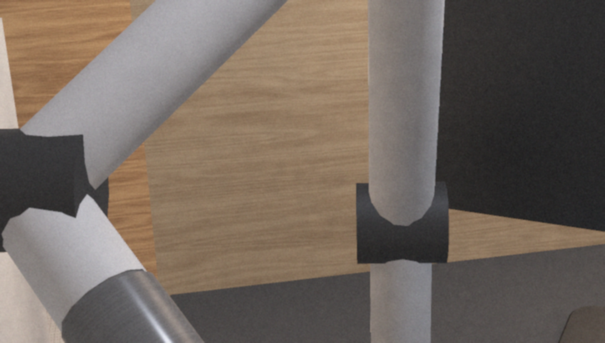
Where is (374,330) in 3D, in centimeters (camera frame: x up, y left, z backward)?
(-11.7, -5.3, -69.6)

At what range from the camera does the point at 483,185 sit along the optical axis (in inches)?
29.76

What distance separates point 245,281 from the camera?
993 millimetres

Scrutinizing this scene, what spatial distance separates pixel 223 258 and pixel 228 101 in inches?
6.65

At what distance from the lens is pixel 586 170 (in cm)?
71.5

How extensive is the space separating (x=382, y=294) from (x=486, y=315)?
0.698 ft

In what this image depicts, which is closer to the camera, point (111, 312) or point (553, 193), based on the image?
point (111, 312)

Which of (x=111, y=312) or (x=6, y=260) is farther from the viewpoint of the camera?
(x=6, y=260)

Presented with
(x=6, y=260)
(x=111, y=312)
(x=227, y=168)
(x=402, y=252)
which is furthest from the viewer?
(x=227, y=168)

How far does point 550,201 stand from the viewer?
0.736 metres

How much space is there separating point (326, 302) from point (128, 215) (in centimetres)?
147.2

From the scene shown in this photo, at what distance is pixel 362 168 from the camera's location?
972 mm

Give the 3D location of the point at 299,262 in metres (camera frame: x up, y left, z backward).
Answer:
(-0.096, 0.003, -0.996)

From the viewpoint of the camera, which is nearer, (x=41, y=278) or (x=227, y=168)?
(x=41, y=278)

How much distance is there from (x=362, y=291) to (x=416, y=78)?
14.87 inches

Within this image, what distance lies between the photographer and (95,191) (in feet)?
1.463

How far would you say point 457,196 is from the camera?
769mm

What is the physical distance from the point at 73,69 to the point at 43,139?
5.836ft

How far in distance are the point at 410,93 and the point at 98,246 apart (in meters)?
0.240

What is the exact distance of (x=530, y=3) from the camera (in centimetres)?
69.0

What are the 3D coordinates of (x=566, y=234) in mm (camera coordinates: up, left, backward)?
(-70, -294, -1045)

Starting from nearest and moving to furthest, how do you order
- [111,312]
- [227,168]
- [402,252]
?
[111,312] → [402,252] → [227,168]

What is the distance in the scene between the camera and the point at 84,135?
427 millimetres
